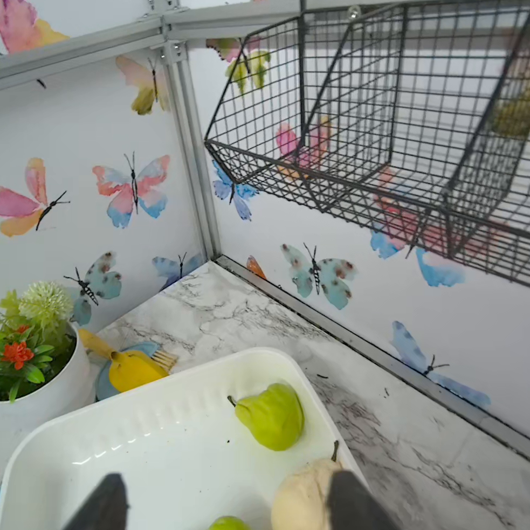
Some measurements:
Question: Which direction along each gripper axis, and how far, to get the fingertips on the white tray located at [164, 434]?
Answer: left: 2.9 inches / down: 11.1 inches / forward: 11.1 inches

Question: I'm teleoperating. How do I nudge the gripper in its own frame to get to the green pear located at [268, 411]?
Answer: right: 2.1 inches / down: 8.4 inches / forward: 9.8 inches

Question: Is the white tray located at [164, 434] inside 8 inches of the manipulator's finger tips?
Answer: no

